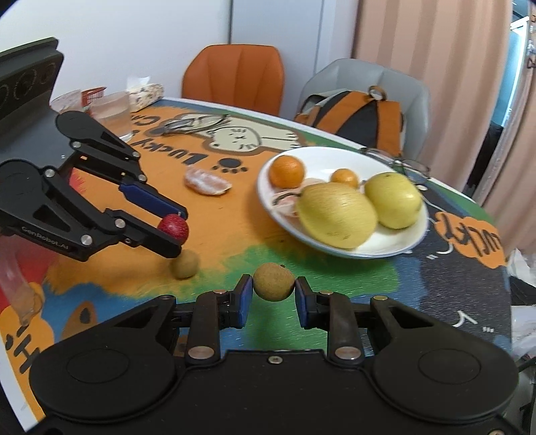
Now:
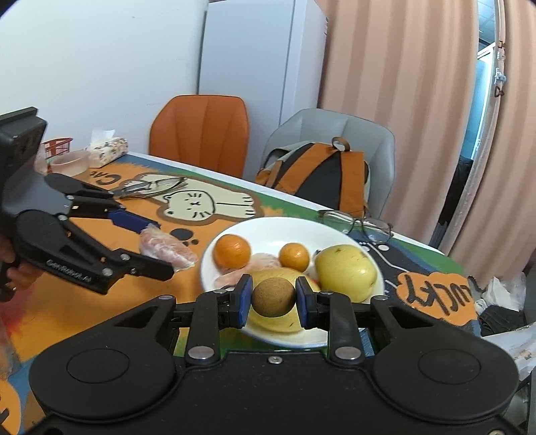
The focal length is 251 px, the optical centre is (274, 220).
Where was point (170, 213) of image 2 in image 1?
[216, 145]
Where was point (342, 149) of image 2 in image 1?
[378, 98]
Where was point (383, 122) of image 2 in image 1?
[417, 78]
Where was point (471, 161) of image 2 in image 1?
[501, 128]
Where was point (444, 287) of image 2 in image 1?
[477, 231]
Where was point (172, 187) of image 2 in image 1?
[215, 123]
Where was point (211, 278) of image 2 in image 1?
[267, 195]
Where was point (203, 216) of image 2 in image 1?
[249, 148]
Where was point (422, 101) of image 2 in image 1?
[455, 62]
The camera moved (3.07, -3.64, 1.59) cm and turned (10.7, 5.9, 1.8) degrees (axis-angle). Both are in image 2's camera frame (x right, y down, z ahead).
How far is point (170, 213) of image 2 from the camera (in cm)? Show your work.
In image 1: (216, 145)
Lens distortion: too large to triangulate
Depth by eye ≈ 40.2 cm
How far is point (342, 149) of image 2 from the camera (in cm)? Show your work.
In image 1: (378, 98)
Lens distortion: too large to triangulate
Depth by eye ≈ 73.9 cm
